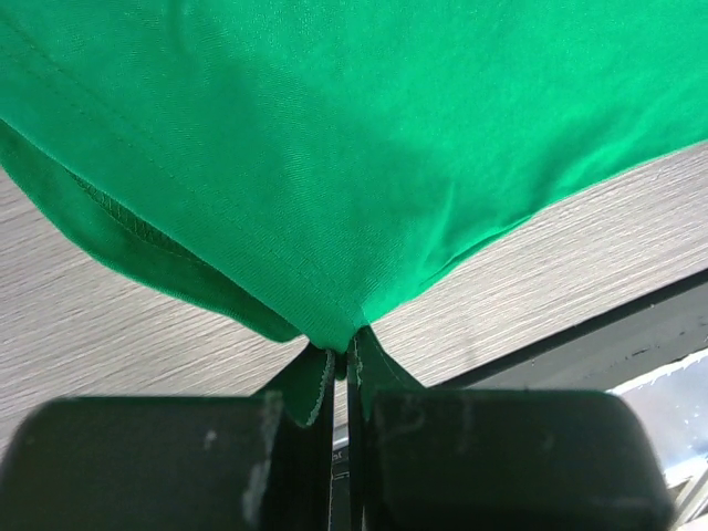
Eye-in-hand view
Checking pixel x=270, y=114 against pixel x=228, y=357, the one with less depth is pixel x=270, y=114.
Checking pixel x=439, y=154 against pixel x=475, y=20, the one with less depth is pixel x=475, y=20.
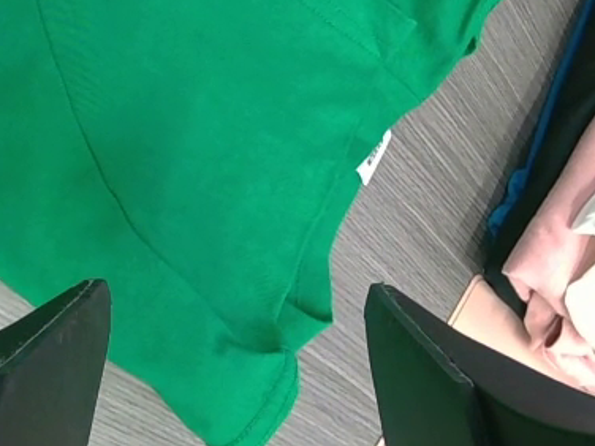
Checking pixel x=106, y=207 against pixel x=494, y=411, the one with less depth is pixel x=494, y=411.
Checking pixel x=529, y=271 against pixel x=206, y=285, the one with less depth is pixel x=206, y=285.
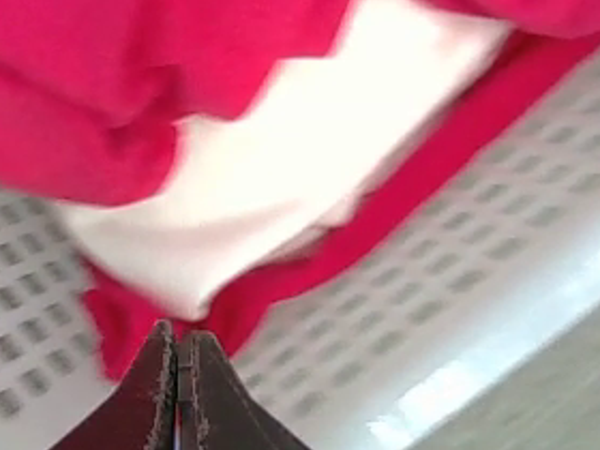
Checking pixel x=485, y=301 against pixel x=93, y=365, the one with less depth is pixel x=485, y=301.
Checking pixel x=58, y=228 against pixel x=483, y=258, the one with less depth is pixel x=483, y=258.
